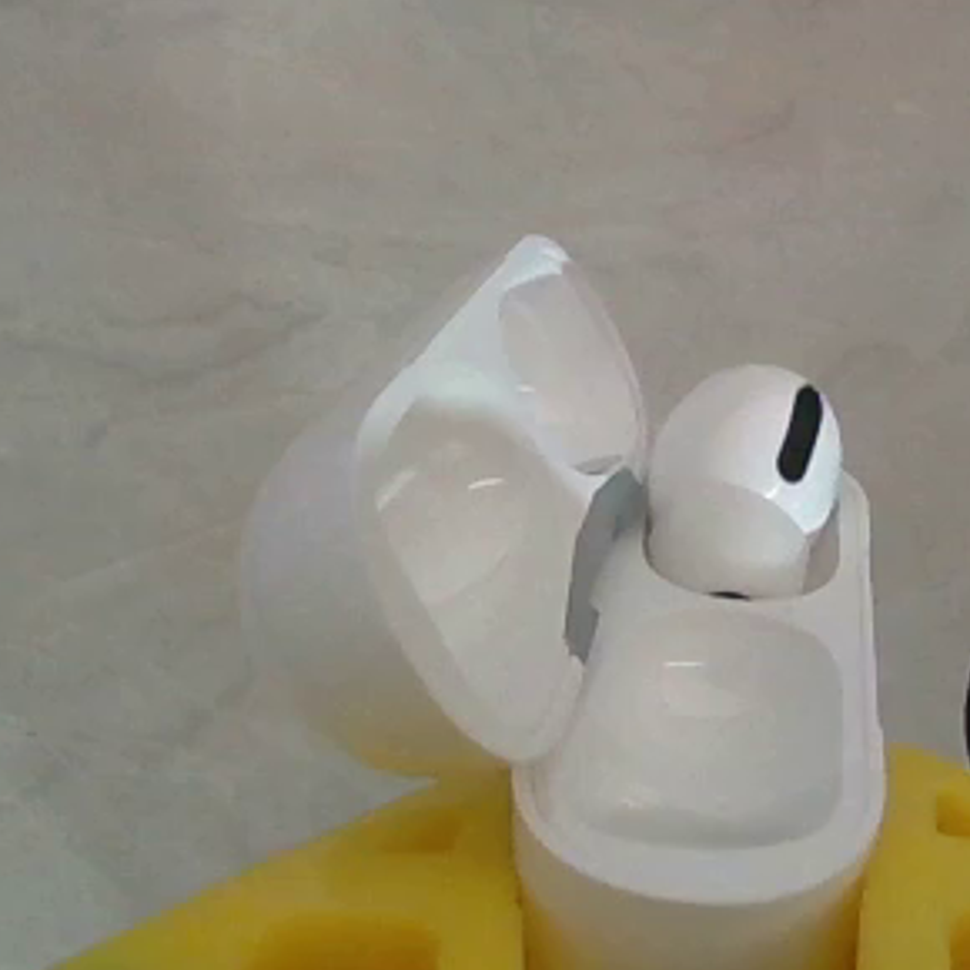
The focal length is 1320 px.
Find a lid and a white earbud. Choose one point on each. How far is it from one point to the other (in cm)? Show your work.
Lid: at (423, 633), depth ≈ 6.5 cm
White earbud: at (744, 456), depth ≈ 9.8 cm
Gap across the image ≈ 1.9 cm
Depth gap = 9.8 - 6.5 = 3.3 cm
Distance = √(gap across the image² + depth gap²) = √(1.9² + 3.3²) = 3.8 cm
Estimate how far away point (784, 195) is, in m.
0.544
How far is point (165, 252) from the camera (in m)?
0.462
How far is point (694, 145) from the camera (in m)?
0.555
